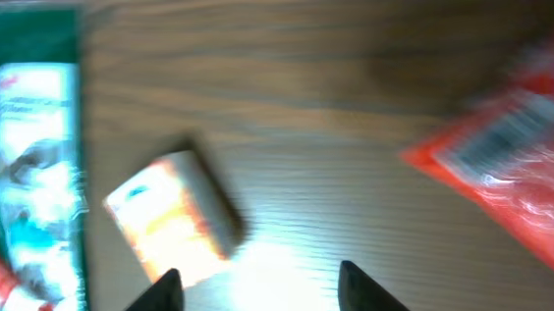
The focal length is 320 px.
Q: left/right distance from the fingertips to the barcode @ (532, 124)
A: Roughly 0.112 m right.
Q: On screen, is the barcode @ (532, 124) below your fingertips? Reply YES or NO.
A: NO.
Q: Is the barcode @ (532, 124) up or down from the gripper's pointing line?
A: Shift up.
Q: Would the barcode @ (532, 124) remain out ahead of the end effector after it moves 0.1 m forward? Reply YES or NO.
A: NO
